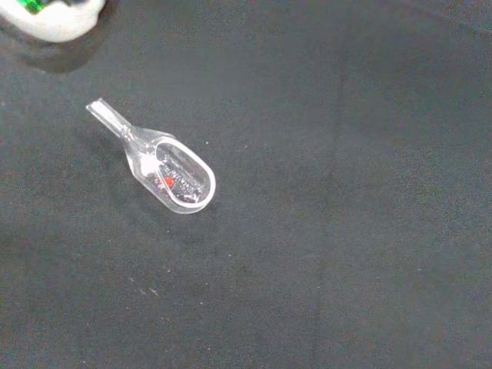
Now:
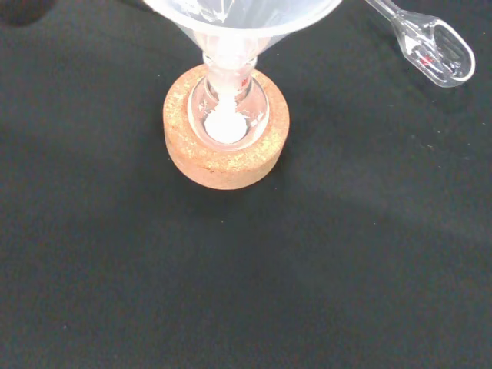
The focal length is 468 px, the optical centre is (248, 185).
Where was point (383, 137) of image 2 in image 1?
[90, 284]
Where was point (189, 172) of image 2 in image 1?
out of view
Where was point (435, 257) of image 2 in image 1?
out of view
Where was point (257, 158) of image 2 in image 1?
out of view
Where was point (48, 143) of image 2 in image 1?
out of view
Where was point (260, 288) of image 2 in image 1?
out of view
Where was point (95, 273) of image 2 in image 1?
out of view
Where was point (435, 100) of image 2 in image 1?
[171, 229]
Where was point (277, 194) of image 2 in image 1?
out of view
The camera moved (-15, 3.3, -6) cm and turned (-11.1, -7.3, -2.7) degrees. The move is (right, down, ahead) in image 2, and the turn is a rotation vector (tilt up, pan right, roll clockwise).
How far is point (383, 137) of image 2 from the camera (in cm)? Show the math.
Match in image 1: (90, 284)
Lens distortion: small
Without the rotation = (90, 284) rotated by (11.1, 7.3, 2.7) degrees = (154, 184)
Disparity in x = 154 - 383 = -229 px
Pixels from centre = 154 - 248 = -94 px
Depth = (focal length · move right - pixels from centre · move ahead) / disparity = (468 · (-15) - (-94) · (-6)) / (-229) = (-7020 - 564) / (-229) = -7584 / (-229) = 33.1 cm
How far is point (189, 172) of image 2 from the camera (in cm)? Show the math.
Match in image 1: out of view, so can't triangulate
Depth by eye ≈ 29.2 cm
